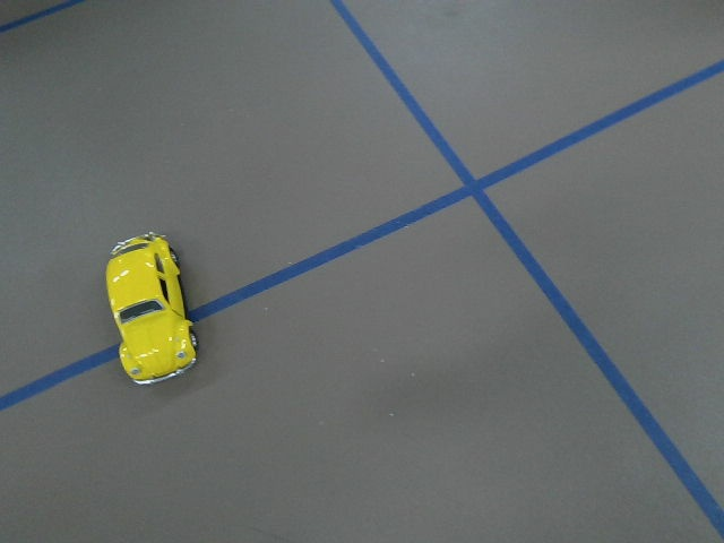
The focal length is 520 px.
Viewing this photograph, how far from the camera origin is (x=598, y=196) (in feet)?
1.30

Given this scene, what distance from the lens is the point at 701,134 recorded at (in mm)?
413

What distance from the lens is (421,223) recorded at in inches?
15.70

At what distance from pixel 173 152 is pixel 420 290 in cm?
24.6

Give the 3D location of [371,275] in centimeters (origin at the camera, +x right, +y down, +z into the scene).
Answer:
(0.7, 0.4, 38.3)

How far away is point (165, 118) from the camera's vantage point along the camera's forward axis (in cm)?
46.6

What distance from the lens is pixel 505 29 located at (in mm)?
482

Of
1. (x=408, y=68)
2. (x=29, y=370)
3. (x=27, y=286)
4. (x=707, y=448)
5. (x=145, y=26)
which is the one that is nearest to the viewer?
(x=707, y=448)

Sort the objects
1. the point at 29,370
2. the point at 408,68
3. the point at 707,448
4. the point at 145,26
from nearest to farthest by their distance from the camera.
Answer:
the point at 707,448, the point at 29,370, the point at 408,68, the point at 145,26

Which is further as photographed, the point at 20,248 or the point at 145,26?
the point at 145,26

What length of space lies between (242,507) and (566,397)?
21.4 centimetres

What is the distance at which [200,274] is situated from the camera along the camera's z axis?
0.39 meters

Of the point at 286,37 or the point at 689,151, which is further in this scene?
the point at 286,37

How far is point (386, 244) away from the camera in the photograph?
0.39m

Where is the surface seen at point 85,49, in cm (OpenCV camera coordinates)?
(-27.5, -21.9, 51.6)

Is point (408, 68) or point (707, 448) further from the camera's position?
point (408, 68)

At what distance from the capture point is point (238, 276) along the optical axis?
0.39 metres

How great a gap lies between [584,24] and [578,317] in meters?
0.29

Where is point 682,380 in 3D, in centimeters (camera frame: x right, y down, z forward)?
(20.4, 7.1, 33.2)

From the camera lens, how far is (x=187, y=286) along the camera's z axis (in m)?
0.39

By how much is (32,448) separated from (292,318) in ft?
0.63

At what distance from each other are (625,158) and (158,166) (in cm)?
38.0

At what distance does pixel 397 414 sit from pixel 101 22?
49.3 centimetres
